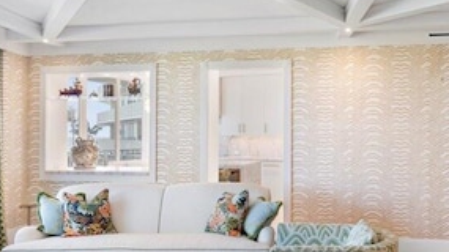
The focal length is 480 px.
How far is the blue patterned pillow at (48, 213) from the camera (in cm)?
404.7
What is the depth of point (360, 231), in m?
2.91
